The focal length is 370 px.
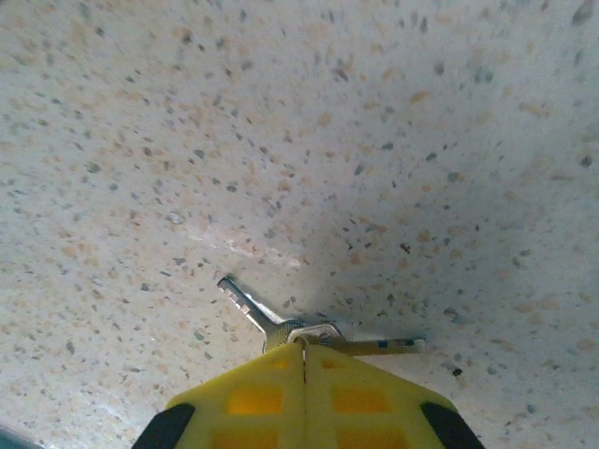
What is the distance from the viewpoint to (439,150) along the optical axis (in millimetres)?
81

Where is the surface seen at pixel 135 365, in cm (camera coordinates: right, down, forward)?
(-5.9, 4.9, 12.9)

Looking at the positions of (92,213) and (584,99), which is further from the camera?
(92,213)

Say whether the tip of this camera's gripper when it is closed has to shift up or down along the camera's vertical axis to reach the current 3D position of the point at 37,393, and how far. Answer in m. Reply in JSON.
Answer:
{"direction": "down", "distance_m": 0.034}

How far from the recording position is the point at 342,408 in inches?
2.83

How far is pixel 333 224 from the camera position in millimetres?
93

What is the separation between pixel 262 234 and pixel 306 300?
2.2 centimetres

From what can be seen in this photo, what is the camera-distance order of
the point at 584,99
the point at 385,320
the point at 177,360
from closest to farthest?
1. the point at 584,99
2. the point at 385,320
3. the point at 177,360

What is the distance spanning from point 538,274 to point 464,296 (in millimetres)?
17

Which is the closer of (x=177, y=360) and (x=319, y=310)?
(x=319, y=310)

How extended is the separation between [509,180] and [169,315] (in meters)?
0.103

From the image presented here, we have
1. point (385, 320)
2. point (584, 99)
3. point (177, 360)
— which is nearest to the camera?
point (584, 99)

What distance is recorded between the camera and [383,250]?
0.091 m

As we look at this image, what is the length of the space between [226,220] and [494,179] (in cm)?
6.7

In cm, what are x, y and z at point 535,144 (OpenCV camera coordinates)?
(4.9, -1.7, 7.5)

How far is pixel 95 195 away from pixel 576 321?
0.133 meters

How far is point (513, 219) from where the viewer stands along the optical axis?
0.264 ft

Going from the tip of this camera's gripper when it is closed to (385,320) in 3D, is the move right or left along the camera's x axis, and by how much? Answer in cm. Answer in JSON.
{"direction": "right", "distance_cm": 2.1}

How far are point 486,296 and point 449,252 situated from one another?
14mm

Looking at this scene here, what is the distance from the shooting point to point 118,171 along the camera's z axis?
0.350 feet

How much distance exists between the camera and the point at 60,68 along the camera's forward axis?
102 millimetres

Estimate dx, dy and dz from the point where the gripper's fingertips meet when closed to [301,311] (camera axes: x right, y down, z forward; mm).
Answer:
(-1, -11, 10)

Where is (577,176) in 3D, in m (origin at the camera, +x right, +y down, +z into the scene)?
(0.057, -0.011, 0.075)

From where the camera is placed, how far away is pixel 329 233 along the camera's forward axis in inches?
3.69

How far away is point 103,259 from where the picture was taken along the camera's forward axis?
119 millimetres

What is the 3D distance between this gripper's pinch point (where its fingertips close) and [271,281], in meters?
0.024

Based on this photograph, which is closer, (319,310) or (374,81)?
(374,81)
